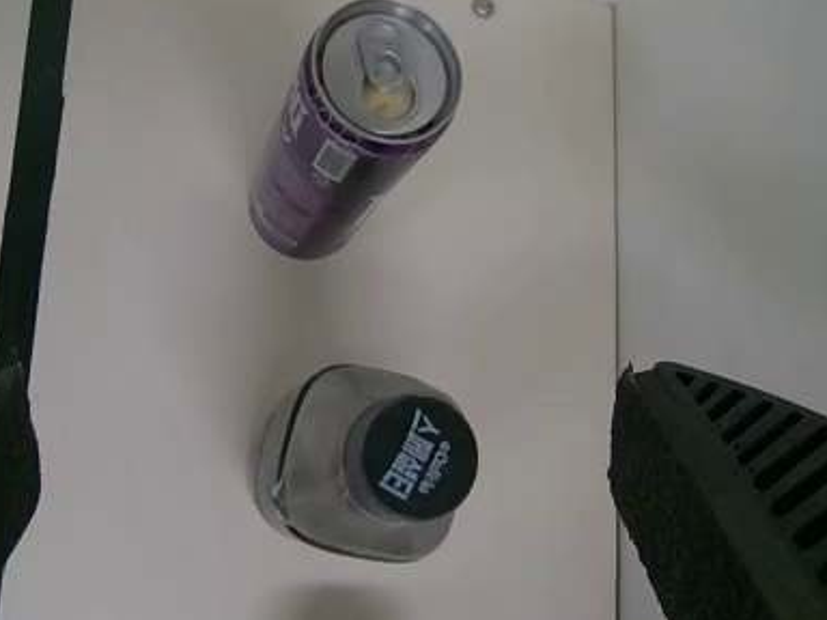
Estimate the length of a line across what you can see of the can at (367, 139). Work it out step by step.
Physical size ≈ 5.1 cm
Edge pixels: (288, 100), (415, 163)
Apparent size = √((415 - 288)² + (163 - 100)²) = 142 px
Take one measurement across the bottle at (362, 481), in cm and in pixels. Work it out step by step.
Physical size ≈ 6.3 cm
Edge pixels: (344, 552), (392, 373)
Apparent size = √((392 - 344)² + (552 - 373)²) = 185 px
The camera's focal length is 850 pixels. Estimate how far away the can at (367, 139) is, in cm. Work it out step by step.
Depth = focal length · physical size / apparent size = 850 · 5.1 / 142 = 30.5 cm
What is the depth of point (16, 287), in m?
0.39
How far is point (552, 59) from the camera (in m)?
0.49
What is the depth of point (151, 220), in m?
0.41
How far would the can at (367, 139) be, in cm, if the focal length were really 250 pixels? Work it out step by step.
Depth = focal length · physical size / apparent size = 250 · 5.1 / 142 = 9.0 cm
